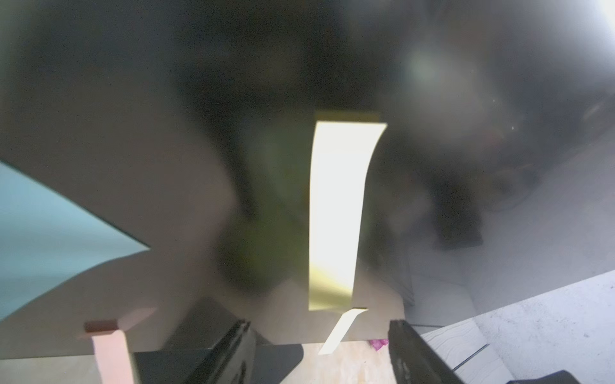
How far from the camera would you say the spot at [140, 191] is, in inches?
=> Around 2.5 in.
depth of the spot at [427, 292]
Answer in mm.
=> 187 mm.
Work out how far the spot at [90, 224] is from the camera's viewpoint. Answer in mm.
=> That's 71 mm.
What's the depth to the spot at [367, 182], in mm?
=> About 74 mm.
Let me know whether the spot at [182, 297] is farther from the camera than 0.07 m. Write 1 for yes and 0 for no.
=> 1
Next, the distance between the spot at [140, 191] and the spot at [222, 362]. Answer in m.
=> Roughly 0.055 m in a straight line.
